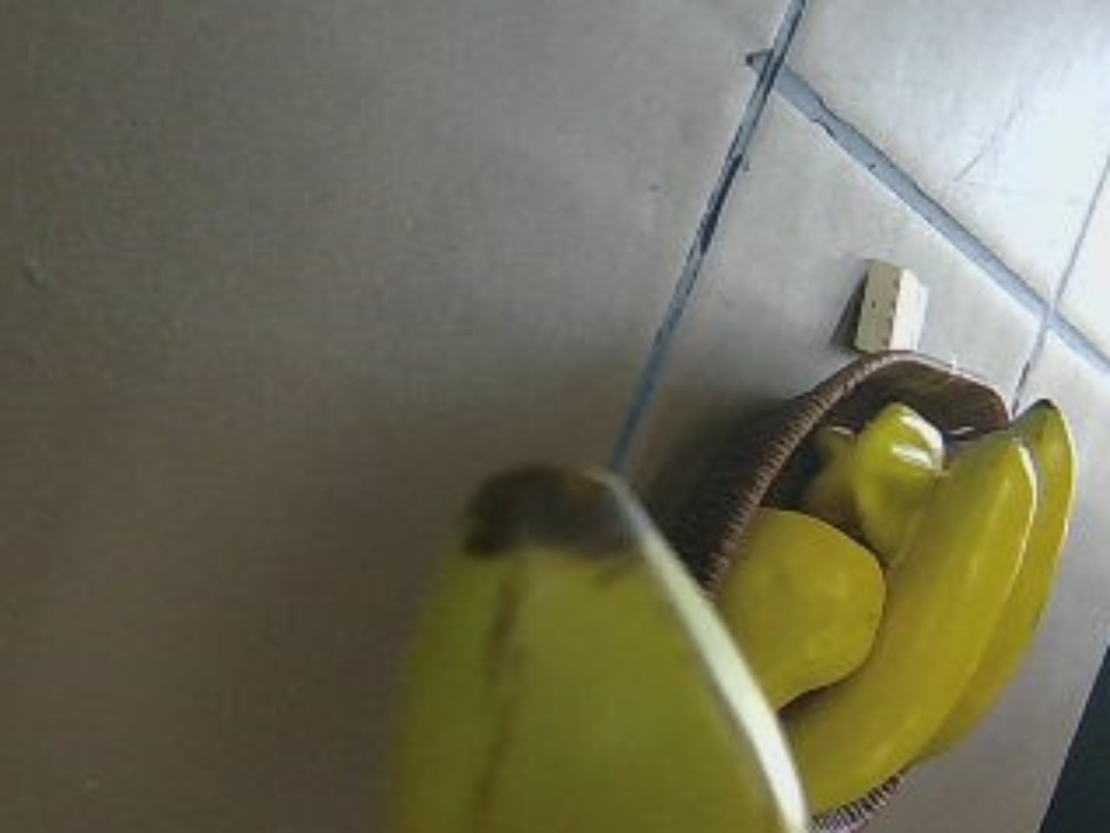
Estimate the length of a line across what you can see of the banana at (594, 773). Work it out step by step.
Actual span ≈ 3.6 cm
Edge pixels: (390, 773), (793, 773)
Apparent span = 793 - 390 = 403 px
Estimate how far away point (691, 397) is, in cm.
64.0
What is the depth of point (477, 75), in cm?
48.6
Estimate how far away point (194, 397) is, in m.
0.433
